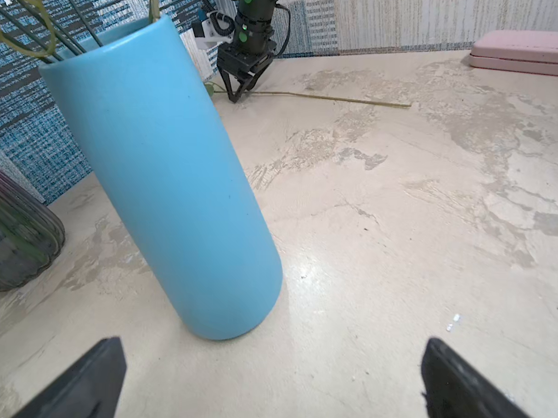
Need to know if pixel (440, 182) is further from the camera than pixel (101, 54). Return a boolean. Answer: true
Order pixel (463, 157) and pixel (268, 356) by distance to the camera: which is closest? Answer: pixel (268, 356)
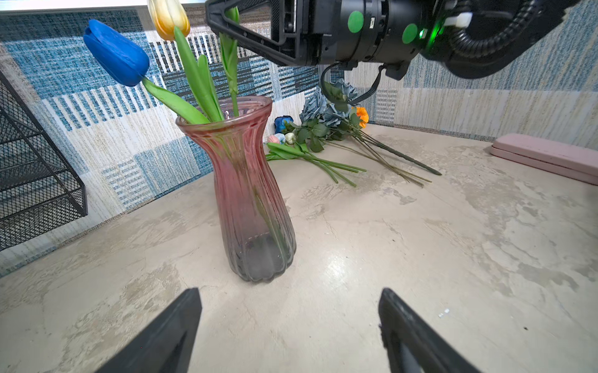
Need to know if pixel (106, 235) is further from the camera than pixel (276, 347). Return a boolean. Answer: true
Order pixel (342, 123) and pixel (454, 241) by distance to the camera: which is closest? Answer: pixel (454, 241)
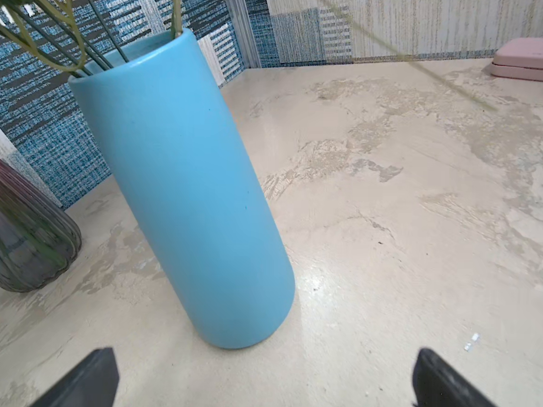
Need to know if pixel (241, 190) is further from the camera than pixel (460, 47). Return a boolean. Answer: false
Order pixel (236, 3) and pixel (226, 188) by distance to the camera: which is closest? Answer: pixel (226, 188)
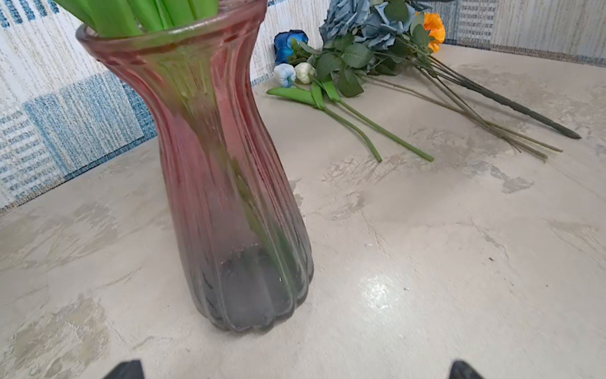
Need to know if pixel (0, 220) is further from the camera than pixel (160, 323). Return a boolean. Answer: true
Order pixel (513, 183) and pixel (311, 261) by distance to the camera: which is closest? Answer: pixel (311, 261)
